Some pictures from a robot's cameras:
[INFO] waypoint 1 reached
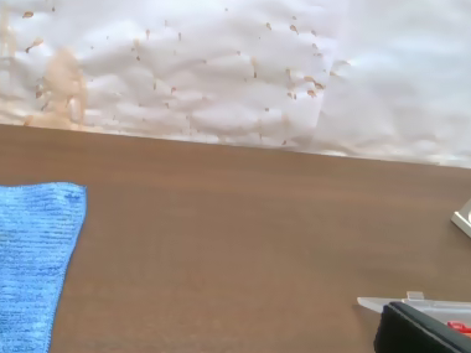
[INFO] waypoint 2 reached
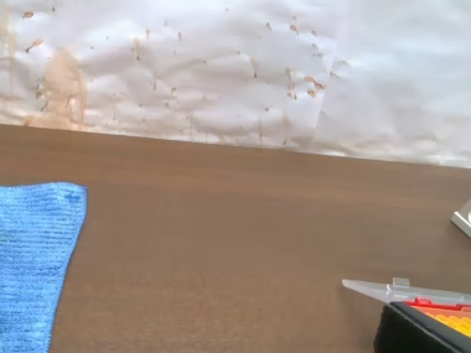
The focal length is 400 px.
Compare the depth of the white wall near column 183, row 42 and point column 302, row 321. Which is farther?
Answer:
white wall near column 183, row 42
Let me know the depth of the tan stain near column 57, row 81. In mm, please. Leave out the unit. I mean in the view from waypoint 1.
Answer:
552
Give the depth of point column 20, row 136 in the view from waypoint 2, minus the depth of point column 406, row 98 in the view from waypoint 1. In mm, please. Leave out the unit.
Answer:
-146
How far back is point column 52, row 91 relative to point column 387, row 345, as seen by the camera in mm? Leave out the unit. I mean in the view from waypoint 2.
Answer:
462
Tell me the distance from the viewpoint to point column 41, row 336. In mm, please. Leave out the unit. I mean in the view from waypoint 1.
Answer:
267
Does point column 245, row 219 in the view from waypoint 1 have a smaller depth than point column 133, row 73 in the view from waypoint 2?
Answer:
yep
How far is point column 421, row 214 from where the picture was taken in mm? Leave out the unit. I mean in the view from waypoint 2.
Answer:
560
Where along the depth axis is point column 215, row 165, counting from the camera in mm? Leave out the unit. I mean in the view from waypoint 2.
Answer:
568
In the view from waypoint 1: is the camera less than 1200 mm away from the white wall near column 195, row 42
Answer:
yep
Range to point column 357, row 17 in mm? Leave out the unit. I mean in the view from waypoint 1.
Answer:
602
